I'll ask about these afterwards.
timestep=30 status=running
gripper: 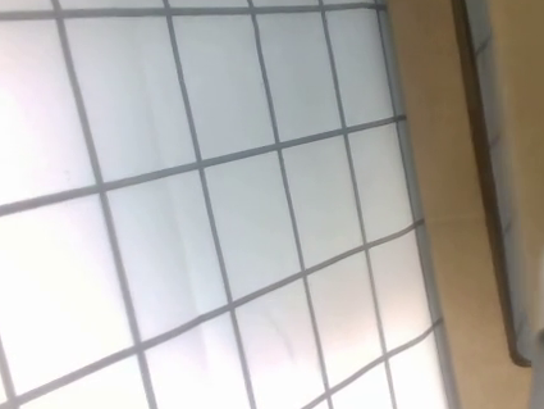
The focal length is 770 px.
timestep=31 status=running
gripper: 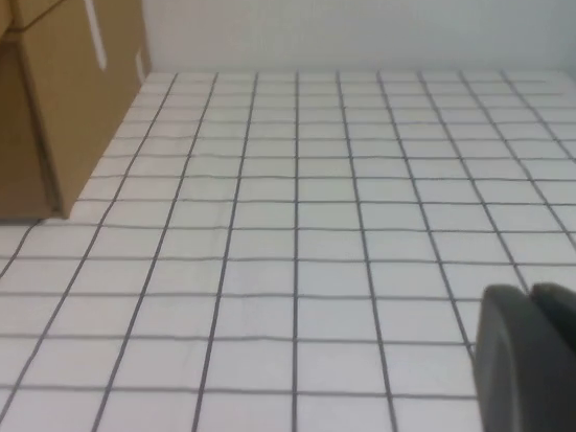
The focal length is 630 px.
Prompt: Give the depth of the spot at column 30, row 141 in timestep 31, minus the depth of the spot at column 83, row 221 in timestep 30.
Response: 207 mm

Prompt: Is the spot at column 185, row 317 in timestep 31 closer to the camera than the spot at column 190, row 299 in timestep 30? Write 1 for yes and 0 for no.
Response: 0

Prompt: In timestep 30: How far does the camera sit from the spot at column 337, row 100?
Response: approximately 316 mm

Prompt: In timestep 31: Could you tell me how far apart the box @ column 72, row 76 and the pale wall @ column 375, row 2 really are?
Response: approximately 375 mm

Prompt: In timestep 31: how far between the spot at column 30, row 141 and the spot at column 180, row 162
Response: approximately 140 mm

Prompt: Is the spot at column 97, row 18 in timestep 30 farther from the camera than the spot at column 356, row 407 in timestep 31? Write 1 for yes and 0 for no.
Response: 0

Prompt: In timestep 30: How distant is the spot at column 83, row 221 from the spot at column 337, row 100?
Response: approximately 130 mm

